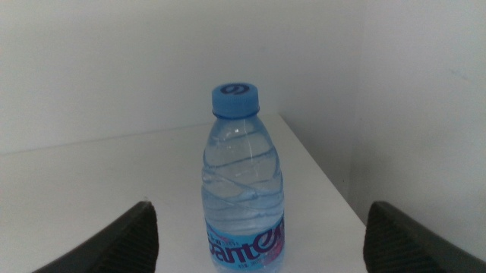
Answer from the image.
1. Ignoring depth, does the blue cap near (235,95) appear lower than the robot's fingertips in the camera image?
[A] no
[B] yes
[A] no
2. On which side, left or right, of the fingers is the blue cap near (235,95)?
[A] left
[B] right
[A] left
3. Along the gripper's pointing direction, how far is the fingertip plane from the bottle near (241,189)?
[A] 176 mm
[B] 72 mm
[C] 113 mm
[C] 113 mm
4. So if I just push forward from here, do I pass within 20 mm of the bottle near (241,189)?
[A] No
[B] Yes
[A] No
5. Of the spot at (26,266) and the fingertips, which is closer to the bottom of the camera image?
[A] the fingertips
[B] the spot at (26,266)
[B] the spot at (26,266)
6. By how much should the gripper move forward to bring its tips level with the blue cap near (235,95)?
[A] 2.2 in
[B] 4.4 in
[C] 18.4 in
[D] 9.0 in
[B] 4.4 in
